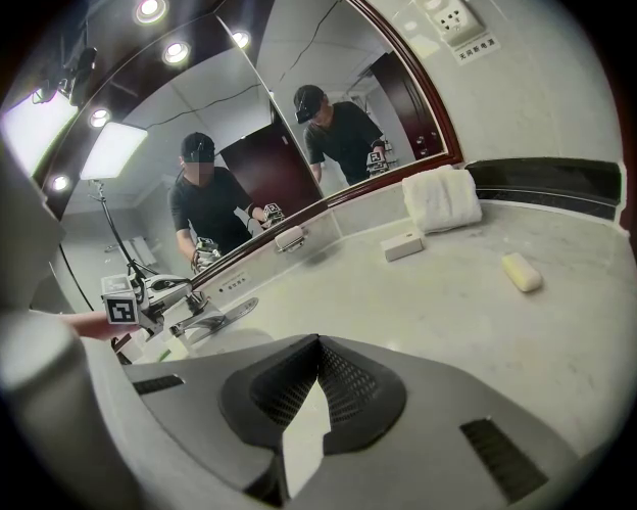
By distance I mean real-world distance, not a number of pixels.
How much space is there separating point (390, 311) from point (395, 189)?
1.023 ft

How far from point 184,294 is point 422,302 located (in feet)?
1.475

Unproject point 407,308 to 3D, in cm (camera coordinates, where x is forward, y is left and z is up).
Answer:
(16.8, -11.0, -6.5)

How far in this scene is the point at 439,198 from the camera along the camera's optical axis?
23.3 centimetres

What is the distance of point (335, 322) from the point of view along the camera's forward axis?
208 millimetres

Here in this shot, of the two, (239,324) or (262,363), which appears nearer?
(262,363)

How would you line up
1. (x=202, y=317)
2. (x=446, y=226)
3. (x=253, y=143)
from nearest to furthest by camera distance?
1. (x=446, y=226)
2. (x=202, y=317)
3. (x=253, y=143)

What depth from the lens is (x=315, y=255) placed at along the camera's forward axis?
472 mm

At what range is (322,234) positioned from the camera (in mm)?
466

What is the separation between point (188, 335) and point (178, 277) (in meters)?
0.243

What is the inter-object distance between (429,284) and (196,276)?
57.4cm

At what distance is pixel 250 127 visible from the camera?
137.1 centimetres

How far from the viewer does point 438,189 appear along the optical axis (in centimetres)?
23.4

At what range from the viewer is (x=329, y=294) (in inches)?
10.71

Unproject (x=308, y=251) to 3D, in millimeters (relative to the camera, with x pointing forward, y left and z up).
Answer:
(470, 30, 9)

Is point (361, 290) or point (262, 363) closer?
point (262, 363)

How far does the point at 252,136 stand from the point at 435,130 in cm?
177.9

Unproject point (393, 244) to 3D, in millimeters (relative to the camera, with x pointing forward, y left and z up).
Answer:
(259, -134, 18)

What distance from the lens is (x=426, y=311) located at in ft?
0.492

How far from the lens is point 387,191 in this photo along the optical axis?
361mm

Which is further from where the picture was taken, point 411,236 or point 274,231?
point 274,231

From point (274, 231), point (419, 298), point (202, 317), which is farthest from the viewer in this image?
point (274, 231)

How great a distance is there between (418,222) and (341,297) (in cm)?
20.7
